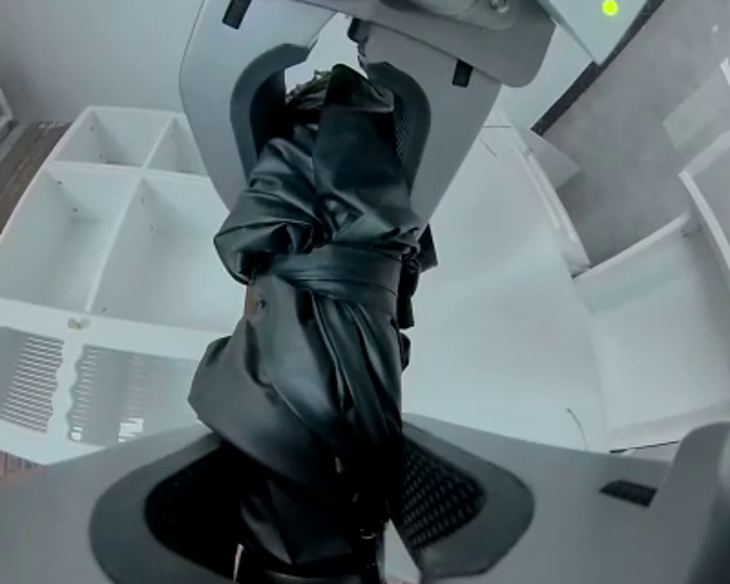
Report the depth value at the folded black fabric umbrella seen at (327, 305).
9.7 cm
quick q: the spot at pixel (358, 236) farther from cam than the spot at pixel (468, 356)?
No
Depth comparison between the spot at pixel (303, 55) and the spot at pixel (61, 241): which is farther?
The spot at pixel (61, 241)
Farther one, the spot at pixel (154, 227) or the spot at pixel (203, 95)?
The spot at pixel (154, 227)
What's the depth to the spot at pixel (407, 64)?
7.1 cm
